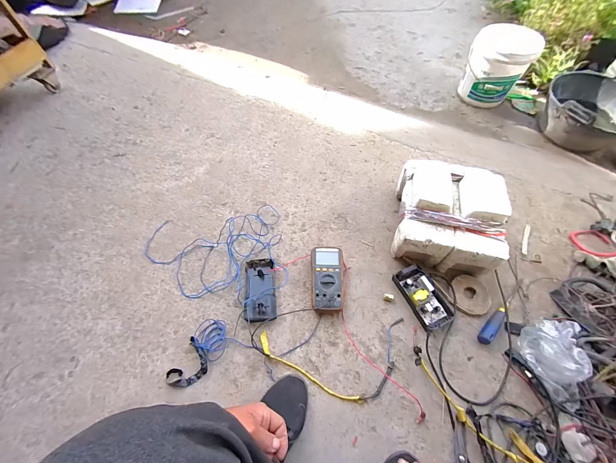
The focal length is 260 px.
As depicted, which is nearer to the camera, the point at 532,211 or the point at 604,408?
the point at 604,408

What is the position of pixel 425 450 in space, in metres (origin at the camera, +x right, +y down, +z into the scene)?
(0.254, 0.472, 0.565)

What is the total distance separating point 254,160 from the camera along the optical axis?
3.284 ft

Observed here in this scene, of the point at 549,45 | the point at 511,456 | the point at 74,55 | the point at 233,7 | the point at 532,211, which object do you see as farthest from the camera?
the point at 233,7

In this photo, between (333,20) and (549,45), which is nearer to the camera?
(549,45)

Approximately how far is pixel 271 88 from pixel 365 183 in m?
0.684

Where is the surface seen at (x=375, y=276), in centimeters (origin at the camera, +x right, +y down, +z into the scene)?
(20.1, 13.5, 78.0)

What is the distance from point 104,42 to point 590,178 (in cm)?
235.9

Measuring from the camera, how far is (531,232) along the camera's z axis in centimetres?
85.6

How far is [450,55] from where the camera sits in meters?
1.418

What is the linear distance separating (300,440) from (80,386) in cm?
51.7

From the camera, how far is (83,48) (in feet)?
4.642

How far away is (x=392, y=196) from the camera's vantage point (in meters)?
0.938

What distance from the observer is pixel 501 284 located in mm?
764

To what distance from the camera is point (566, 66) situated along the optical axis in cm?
116.5

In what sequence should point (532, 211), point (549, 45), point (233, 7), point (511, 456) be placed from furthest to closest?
1. point (233, 7)
2. point (549, 45)
3. point (532, 211)
4. point (511, 456)

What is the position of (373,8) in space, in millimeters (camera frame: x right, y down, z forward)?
(403, -1376, 1624)

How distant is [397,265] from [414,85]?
103.3 cm

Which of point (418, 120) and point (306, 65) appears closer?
point (418, 120)

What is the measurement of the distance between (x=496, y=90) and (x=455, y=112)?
16.4 centimetres

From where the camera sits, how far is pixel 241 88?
4.064ft

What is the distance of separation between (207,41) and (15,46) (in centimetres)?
85.8

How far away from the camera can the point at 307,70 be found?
142.1cm
